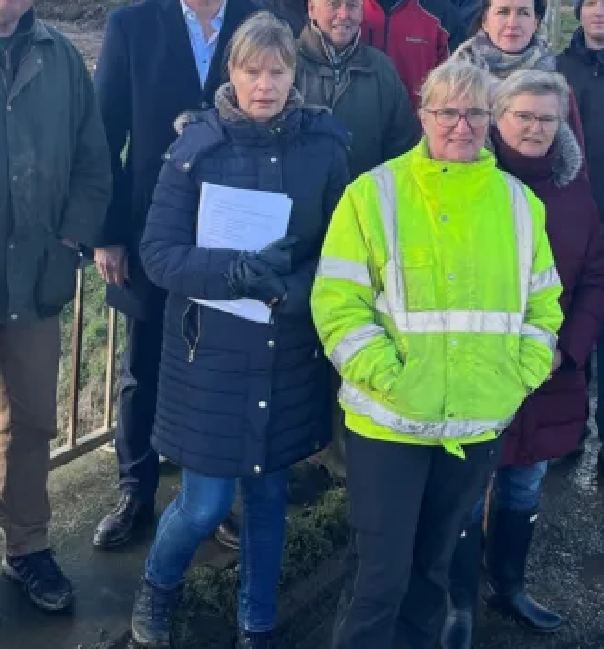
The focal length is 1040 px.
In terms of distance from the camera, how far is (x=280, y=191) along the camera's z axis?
3.27 metres

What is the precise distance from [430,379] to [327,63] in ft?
5.23

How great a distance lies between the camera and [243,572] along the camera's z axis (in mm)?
3575

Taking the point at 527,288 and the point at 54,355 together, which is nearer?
the point at 527,288

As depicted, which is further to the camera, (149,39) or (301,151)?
(149,39)

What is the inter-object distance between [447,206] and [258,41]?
79 centimetres

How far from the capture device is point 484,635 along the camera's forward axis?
13.2 ft

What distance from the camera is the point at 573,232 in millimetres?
3665

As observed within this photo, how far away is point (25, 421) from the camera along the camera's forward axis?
12.6ft

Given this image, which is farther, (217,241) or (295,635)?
(295,635)

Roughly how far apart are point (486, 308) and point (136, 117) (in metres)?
1.74

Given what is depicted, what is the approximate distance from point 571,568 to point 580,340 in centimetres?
124

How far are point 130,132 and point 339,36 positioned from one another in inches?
35.7

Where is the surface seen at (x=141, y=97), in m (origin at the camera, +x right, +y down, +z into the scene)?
(-0.63, -0.89, 4.00)

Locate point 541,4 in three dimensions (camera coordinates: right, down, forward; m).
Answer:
(0.97, -1.30, 4.17)

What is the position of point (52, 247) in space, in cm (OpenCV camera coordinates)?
(-88, -27, 364)

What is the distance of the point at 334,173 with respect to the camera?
11.1ft

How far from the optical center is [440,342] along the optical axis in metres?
2.96

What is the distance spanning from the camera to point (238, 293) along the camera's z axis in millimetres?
3138

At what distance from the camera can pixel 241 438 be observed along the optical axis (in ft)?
10.8

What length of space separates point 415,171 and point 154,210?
0.87 m
